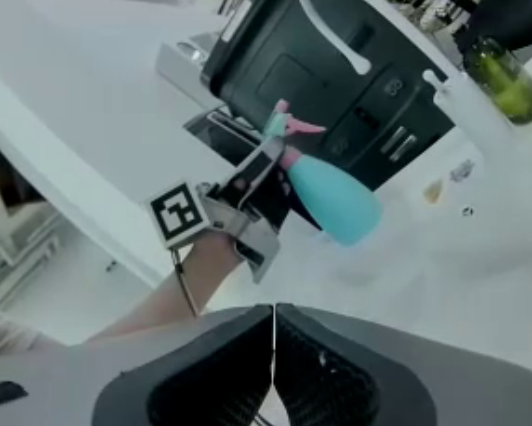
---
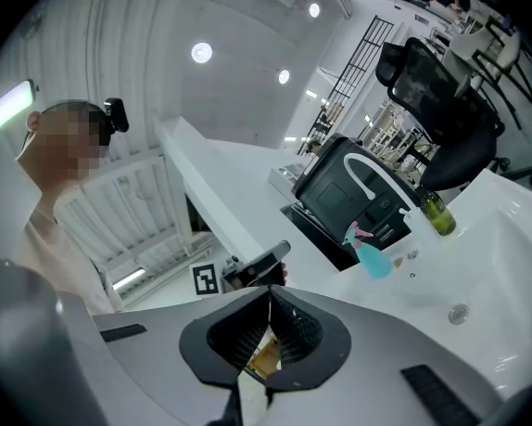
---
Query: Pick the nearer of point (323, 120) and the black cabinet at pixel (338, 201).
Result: the black cabinet at pixel (338, 201)
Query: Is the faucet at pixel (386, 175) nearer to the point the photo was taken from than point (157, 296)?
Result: yes
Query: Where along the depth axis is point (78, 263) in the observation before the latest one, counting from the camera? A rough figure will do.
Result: 132 inches
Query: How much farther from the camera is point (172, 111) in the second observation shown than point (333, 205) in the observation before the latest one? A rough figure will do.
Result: 27 inches
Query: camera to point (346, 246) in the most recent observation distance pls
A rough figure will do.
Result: 31 inches
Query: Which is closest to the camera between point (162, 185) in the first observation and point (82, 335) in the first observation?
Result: point (162, 185) in the first observation
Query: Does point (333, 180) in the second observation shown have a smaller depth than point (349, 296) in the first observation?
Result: no
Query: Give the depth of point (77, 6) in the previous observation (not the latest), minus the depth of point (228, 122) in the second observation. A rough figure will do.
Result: -75 inches
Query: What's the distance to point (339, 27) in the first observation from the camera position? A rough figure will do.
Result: 25 inches
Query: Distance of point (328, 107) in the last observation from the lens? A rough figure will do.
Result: 177 inches
